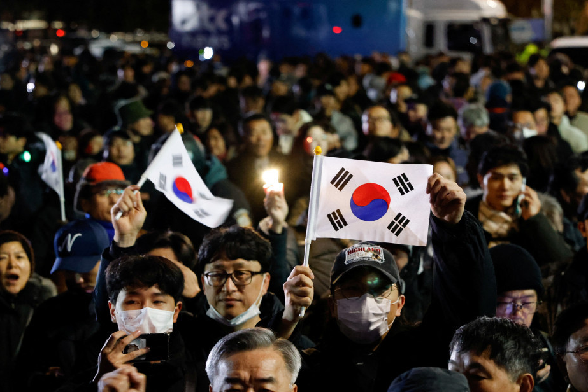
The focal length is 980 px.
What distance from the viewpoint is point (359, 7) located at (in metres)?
23.9

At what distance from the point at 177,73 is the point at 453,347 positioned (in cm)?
1329

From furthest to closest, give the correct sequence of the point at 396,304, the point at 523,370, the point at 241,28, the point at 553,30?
the point at 553,30
the point at 241,28
the point at 396,304
the point at 523,370

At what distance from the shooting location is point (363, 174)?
13.5 feet

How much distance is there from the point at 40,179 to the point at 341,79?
6.59 meters

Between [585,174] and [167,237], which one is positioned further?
[585,174]

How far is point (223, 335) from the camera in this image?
182 inches

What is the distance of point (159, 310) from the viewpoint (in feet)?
14.3

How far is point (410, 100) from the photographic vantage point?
11.6 meters

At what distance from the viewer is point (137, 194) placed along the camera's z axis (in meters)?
5.23

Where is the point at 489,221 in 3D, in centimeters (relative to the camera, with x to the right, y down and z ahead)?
(125, 16, 619)

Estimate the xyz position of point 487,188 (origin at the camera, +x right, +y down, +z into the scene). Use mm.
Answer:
(1235, -51, 6194)

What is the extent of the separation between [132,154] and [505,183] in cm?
359

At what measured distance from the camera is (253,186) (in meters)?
8.26

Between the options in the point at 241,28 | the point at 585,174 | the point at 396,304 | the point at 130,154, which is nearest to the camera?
the point at 396,304

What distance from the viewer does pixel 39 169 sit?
27.7ft

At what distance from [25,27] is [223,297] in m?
31.9

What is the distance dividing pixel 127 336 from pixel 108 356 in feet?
0.34

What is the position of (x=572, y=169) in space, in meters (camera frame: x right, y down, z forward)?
(2.05, -0.20, 7.12)

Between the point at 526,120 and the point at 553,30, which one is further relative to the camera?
the point at 553,30

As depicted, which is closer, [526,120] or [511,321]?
[511,321]

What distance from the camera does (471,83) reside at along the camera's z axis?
661 inches

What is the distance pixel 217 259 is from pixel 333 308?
29.8 inches
